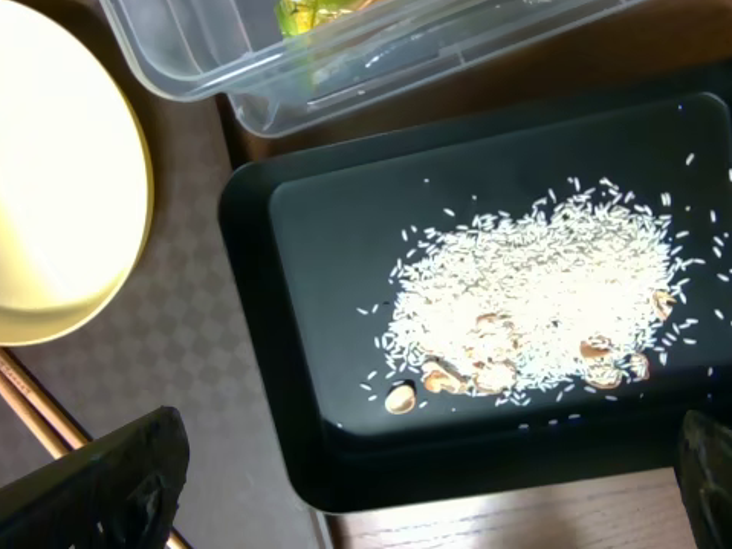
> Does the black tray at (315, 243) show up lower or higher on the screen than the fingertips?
Higher
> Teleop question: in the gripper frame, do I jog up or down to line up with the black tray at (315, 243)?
Down
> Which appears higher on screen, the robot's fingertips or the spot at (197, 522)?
The robot's fingertips
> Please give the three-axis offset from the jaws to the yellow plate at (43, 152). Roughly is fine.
Left 22cm, up 2cm, forward 21cm
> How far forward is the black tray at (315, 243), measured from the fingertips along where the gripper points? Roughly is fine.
18cm
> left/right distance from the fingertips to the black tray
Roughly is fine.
Left 6cm
